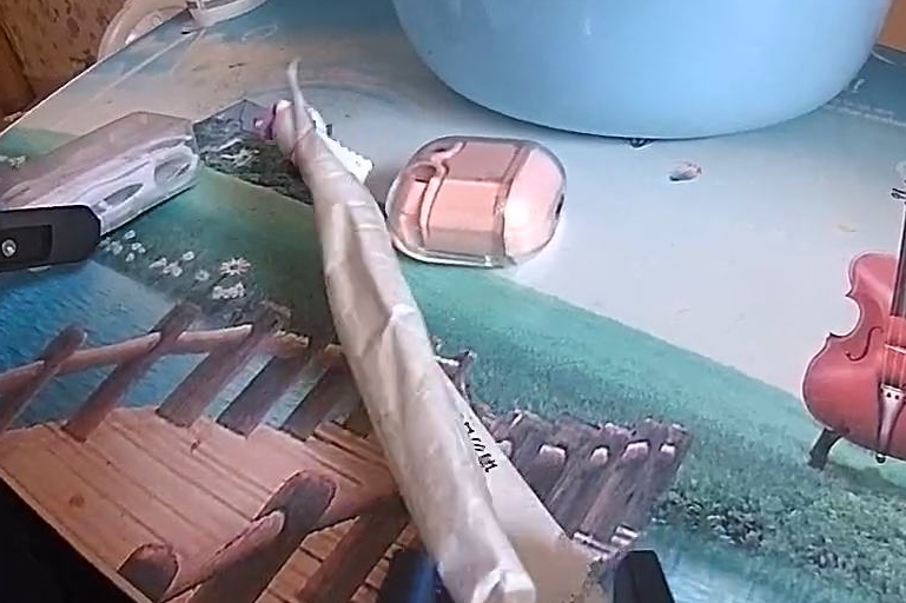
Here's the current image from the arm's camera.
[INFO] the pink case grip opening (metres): 0.05
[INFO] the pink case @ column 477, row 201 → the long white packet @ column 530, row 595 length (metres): 0.11
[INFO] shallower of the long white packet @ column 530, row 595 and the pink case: long white packet
